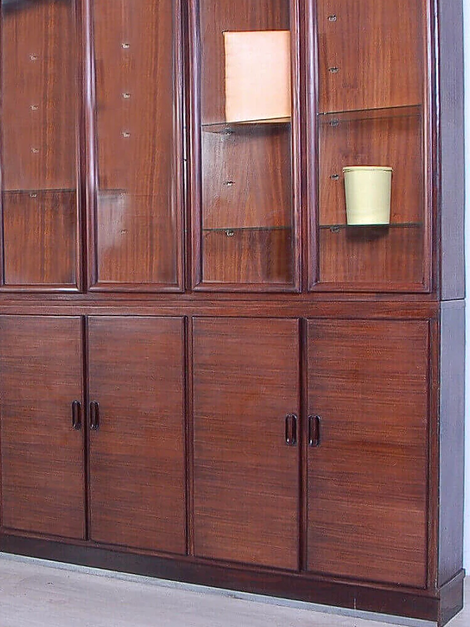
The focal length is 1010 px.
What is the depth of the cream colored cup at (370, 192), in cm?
298.8
